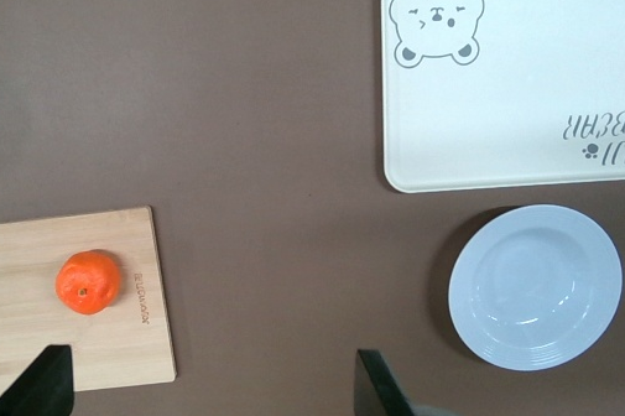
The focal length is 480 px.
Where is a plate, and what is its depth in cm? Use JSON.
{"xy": [536, 276], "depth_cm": 62.7}
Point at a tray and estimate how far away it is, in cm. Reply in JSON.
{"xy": [509, 65], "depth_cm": 58.8}
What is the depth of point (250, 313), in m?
0.640
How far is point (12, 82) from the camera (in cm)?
59.1
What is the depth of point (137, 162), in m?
0.607
